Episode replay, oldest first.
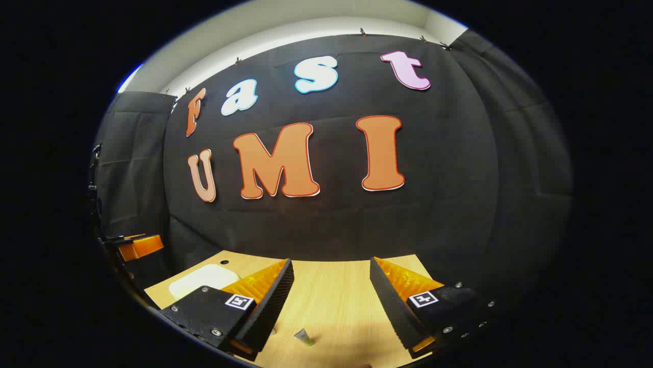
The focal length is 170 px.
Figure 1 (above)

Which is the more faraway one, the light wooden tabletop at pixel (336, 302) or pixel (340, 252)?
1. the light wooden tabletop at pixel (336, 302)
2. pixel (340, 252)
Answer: 2.
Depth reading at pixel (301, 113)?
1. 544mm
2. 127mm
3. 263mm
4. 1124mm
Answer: 1.
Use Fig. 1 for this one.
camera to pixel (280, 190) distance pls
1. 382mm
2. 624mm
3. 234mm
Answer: 2.
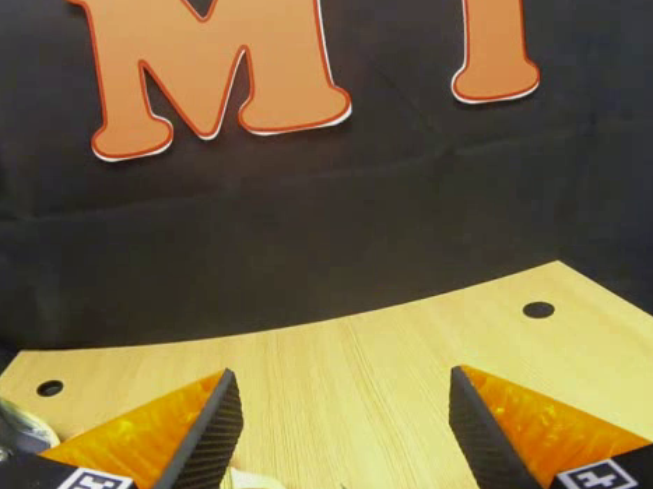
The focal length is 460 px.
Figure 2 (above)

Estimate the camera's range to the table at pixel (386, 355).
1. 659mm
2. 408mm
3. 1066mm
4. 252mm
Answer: 1.
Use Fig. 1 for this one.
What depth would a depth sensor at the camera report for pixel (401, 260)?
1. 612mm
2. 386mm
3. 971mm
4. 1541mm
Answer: 1.
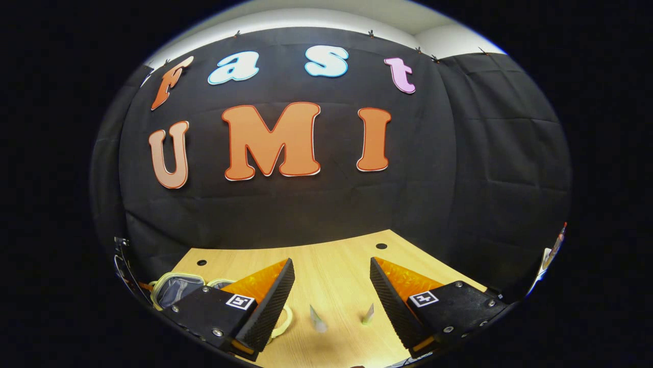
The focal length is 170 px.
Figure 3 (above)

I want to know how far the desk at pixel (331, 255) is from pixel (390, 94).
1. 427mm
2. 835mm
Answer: 2.
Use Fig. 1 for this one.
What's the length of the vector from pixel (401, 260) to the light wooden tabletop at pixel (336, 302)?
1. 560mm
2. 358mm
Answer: 2.
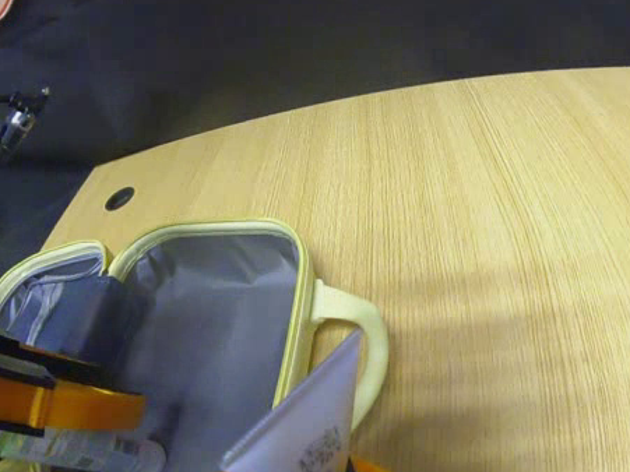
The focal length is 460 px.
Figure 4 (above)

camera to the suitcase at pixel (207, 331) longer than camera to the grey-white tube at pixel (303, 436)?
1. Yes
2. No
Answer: 1.
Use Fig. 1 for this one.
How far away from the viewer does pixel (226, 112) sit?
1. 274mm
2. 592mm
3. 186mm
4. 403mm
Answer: 2.
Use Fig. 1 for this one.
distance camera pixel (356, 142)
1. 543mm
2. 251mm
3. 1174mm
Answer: 1.
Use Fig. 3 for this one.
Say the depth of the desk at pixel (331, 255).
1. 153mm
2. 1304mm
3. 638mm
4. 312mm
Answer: 3.
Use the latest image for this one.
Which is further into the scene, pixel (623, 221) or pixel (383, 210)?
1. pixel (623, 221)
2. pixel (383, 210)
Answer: 2.
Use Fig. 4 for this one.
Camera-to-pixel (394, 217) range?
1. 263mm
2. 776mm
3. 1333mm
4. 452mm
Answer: 4.
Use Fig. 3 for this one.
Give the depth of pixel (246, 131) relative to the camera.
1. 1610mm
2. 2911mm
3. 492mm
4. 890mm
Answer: 3.
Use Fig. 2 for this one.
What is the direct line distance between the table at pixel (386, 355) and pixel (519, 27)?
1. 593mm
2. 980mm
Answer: 1.
